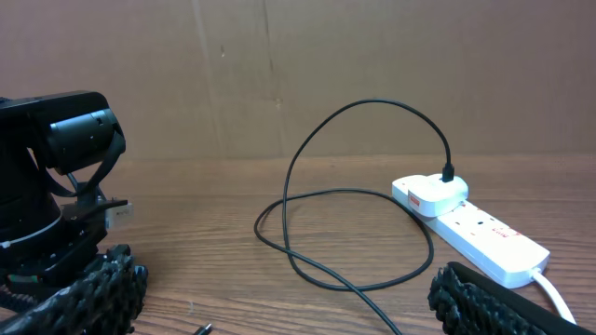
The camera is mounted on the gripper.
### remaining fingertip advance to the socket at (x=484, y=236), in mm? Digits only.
197

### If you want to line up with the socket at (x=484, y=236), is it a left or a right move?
right

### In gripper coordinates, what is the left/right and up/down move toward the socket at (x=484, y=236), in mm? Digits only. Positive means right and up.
(207, -136)

